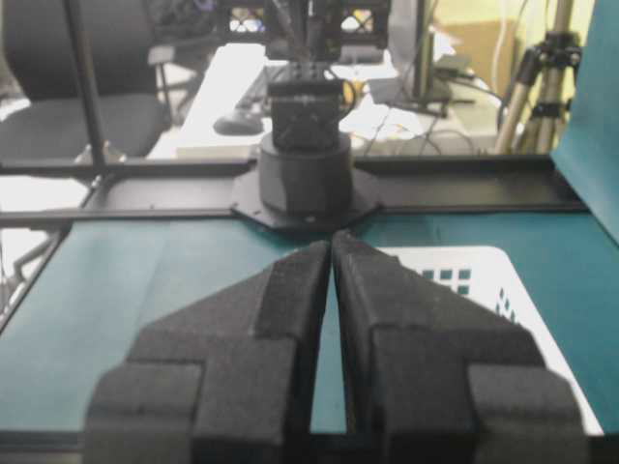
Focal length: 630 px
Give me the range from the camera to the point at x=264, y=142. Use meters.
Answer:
About 0.773 meters
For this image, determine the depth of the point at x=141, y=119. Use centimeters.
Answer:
About 178.6 centimeters
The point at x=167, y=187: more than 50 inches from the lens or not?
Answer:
No
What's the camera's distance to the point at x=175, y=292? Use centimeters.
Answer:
About 66.4 centimeters
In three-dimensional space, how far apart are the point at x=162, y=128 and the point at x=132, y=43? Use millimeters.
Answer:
About 354 millimeters
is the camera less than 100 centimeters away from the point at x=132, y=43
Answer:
No
